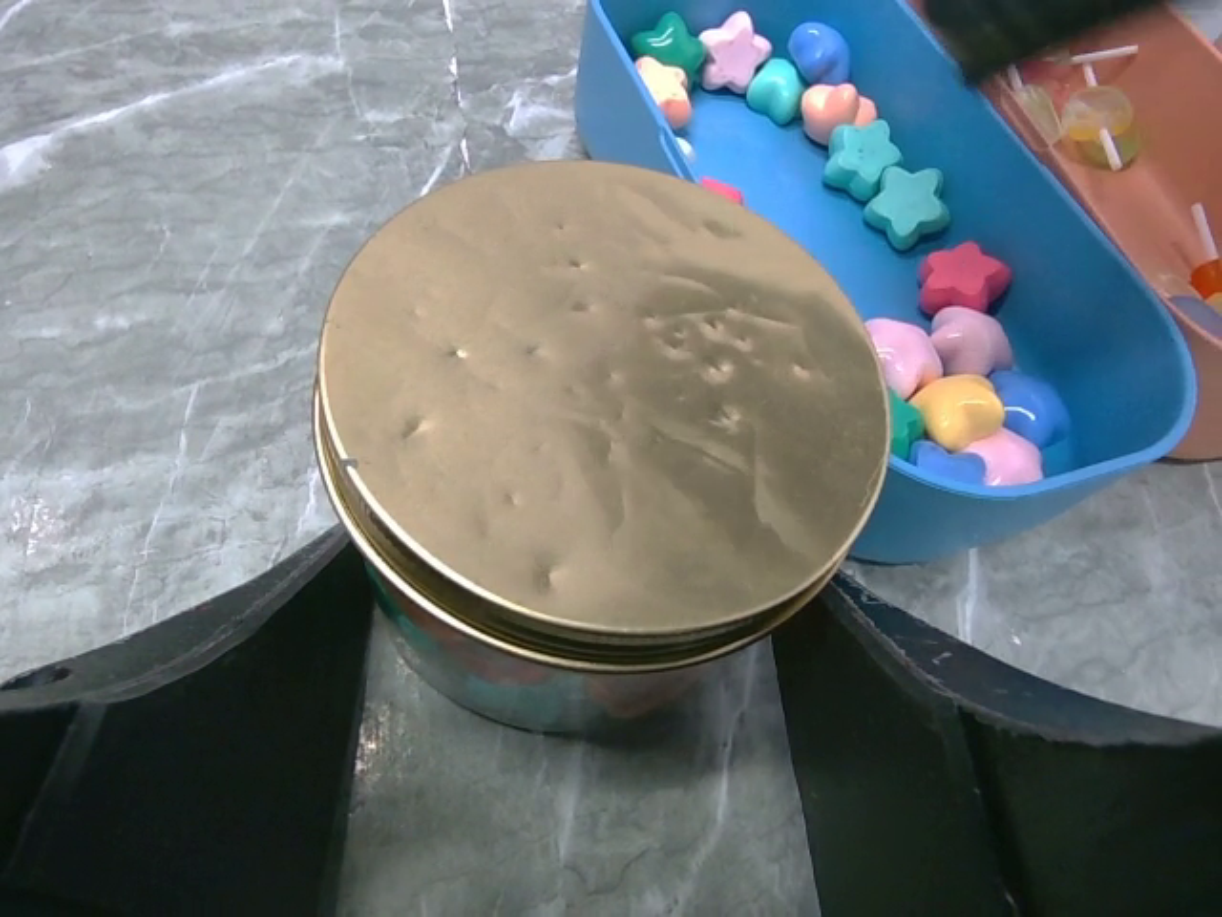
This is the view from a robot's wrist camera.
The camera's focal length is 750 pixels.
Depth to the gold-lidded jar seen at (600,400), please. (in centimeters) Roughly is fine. about 10cm
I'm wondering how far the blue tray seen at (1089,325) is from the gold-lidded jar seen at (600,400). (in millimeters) about 151mm
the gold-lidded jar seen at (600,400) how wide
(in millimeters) about 82mm
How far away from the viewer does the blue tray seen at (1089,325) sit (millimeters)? about 186mm
